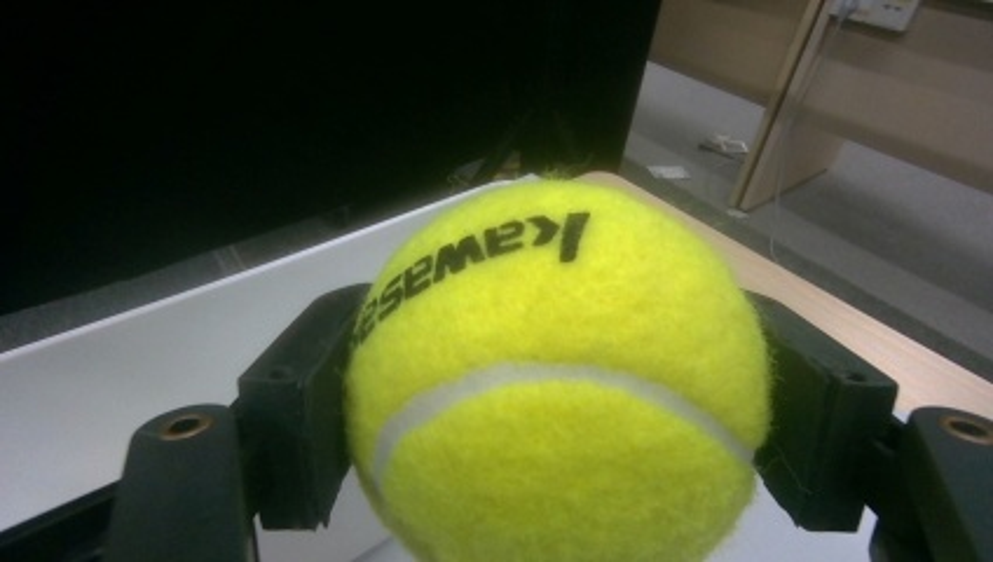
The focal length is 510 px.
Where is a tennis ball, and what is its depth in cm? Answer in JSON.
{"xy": [556, 380], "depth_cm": 5.7}
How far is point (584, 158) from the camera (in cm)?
145.3
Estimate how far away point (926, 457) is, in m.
0.06
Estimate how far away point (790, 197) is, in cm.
170.1
